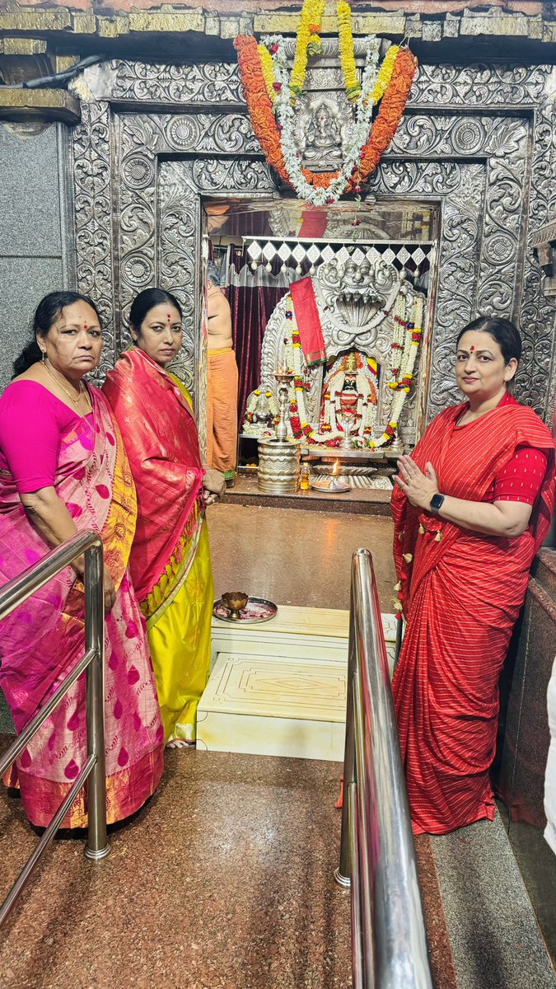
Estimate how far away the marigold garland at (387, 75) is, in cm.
403.1
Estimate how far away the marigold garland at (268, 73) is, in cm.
409.8
